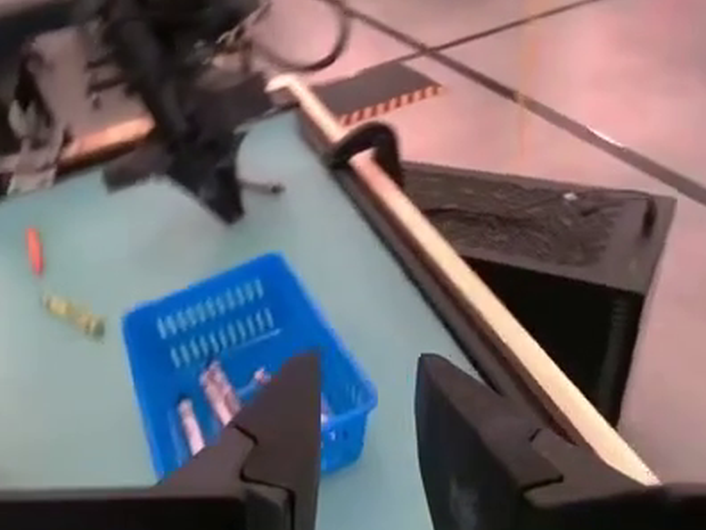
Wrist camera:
So how far away from us is pixel [380, 513] in this picture?
(A) 86.3 cm
(B) 60.6 cm
(C) 42.6 cm
(D) 29.9 cm
=> D
So how far away from us is pixel [516, 197] in this picture?
(A) 53.5 cm
(B) 99.8 cm
=> B
Find the depth of pixel [494, 65].
(A) 298.5 cm
(B) 185.8 cm
=> A
Is the distance from the camera to pixel [77, 402] greater than the distance to pixel [425, 382]?
(A) No
(B) Yes
=> B
Which is nearer in depth, pixel [393, 34] or pixel [391, 184]?
(A) pixel [393, 34]
(B) pixel [391, 184]
=> B
Please compute the straight-line distance between pixel [516, 197] and pixel [77, 402].
(A) 52.2 cm
(B) 79.2 cm
=> B
